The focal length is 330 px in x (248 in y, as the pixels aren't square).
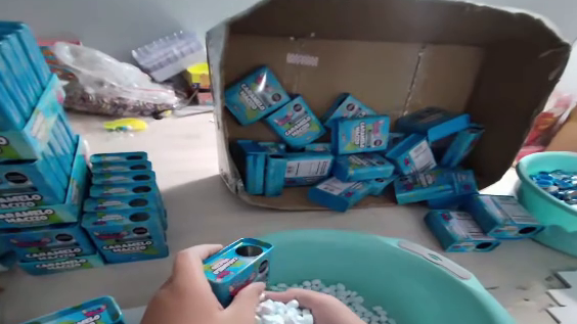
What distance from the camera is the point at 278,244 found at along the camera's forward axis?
390mm

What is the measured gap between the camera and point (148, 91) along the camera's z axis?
0.871 m

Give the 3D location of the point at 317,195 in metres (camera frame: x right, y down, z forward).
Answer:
(0.050, 0.079, 0.573)

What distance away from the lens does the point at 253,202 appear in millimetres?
513

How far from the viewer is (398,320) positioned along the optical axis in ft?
1.121

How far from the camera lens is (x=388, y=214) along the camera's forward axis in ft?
1.882

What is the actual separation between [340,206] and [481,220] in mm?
230

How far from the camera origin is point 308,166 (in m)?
0.602

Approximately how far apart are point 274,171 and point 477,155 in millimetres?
425

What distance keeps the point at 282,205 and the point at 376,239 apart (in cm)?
23.9

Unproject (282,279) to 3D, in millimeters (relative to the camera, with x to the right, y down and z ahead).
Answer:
(-7, 202, 391)

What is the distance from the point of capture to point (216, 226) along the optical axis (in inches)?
20.05

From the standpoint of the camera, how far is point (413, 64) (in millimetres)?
681

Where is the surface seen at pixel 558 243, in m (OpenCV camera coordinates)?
(0.457, 0.180, 0.533)

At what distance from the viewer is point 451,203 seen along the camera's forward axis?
0.609 meters
